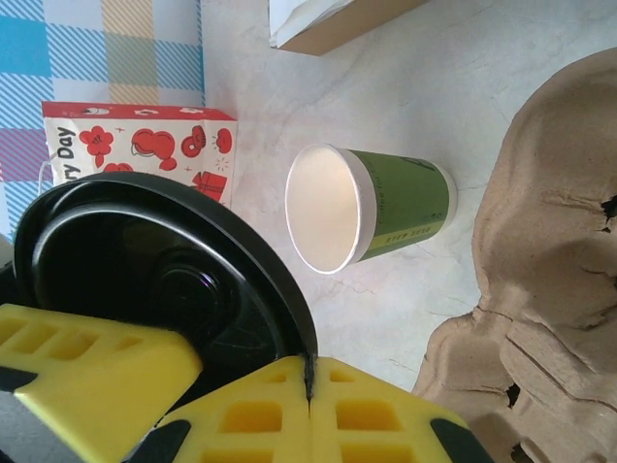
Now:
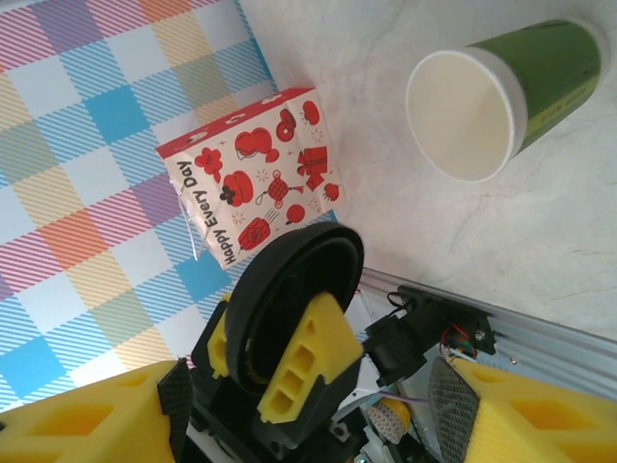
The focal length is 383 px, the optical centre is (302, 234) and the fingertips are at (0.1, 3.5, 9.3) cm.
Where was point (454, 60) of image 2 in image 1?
[332, 157]
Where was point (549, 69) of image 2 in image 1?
[405, 200]
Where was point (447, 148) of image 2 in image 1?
[309, 231]
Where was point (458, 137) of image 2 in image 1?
[321, 225]
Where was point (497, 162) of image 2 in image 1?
[339, 262]
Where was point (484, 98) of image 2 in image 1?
[349, 201]
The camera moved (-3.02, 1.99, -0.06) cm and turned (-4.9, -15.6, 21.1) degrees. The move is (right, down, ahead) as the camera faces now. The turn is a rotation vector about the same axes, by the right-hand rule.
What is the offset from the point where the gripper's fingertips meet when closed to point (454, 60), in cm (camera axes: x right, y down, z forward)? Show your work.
In image 1: (332, 157)
Lens distortion: small
With the camera's turn undone = (332, 157) rotated by (4.9, 15.6, -21.1) degrees = (402, 92)
Disparity in x = 402 − 454 = -52 px
Pixels from centre = 402 − 302 = 100 px
Depth = (focal length × move right − pixels from centre × move ahead) ÷ disparity = (383 × (-3.02) − 100 × (-0.06)) ÷ (-52) = (-1156.66 − (-6)) ÷ (-52) = -1150.66 ÷ (-52) = 22.1 cm
Right of the camera = (x − centre x) × depth ÷ focal length = (454 − 302) × 22.1 ÷ 383 = 8.8 cm
Down from the camera = (y − centre y) × depth ÷ focal length = (60 − 234) × 22.1 ÷ 383 = -10.0 cm
From the fingertips = (right, down, depth) − fingertips = (8.8, -10.0, 22.1) − (0.1, 3.5, 9.3) = (8.7, -13.5, 12.8) cm
Would closing now pinch that exact spot? no
